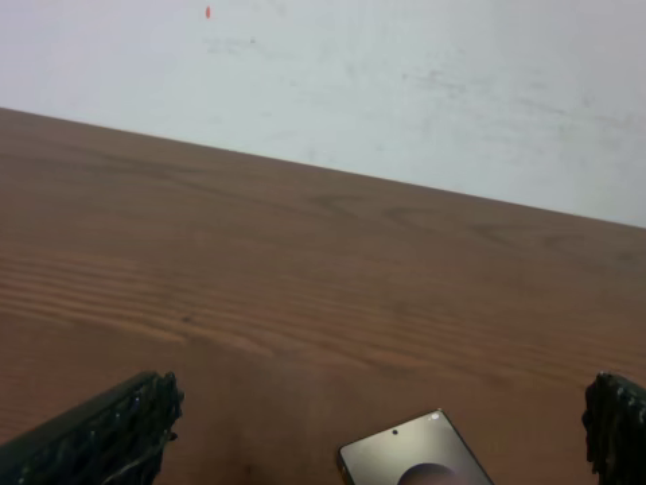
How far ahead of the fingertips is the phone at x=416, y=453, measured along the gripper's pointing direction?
around 10.9 cm

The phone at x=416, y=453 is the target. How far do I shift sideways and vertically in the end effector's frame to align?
2.1 cm to the right, 15.7 cm down

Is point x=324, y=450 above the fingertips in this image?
no

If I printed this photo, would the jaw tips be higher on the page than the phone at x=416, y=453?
yes

